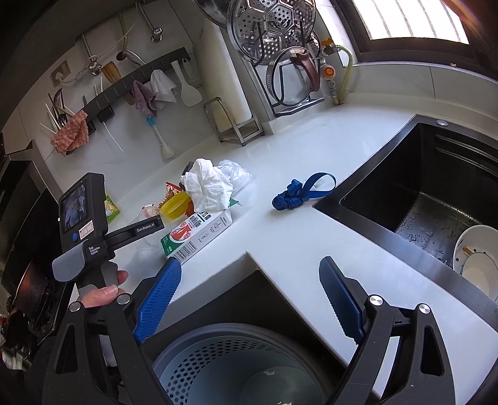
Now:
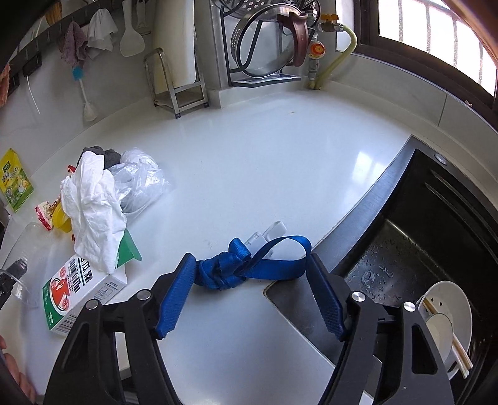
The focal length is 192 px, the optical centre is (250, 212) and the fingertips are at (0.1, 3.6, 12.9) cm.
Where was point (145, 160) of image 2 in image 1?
[235, 164]
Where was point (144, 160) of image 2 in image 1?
[235, 164]
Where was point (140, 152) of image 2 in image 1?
[229, 161]
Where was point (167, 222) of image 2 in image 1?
[255, 192]
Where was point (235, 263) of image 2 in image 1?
[295, 187]
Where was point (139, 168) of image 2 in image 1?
[233, 166]
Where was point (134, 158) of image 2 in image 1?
[228, 163]
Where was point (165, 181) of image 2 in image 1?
[250, 174]
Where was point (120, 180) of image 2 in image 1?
[224, 172]
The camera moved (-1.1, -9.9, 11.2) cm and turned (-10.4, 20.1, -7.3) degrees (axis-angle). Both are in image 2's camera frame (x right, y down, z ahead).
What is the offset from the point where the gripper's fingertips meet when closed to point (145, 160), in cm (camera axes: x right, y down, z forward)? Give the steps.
Match in image 1: (235, 164)
Lens distortion: too large to triangulate
Depth ≈ 17.5 cm
Right of the camera ≈ -11.1 cm
Down from the camera ≈ -5.5 cm
Offset = (right, down, depth) − fingertips = (-11.1, -5.5, 17.5) − (0.1, 3.6, 12.9) = (-11.2, -9.1, 4.6) cm
Between the fingers? no
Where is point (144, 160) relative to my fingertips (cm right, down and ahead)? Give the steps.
Match in image 1: (235, 164)
Lens distortion: too large to triangulate
Depth ≈ 17.4 cm
Right of the camera ≈ -11.1 cm
Down from the camera ≈ -5.4 cm
Offset = (right, down, depth) − fingertips = (-11.1, -5.4, 17.4) − (0.1, 3.6, 12.9) = (-11.2, -9.0, 4.5) cm
Between the fingers? no
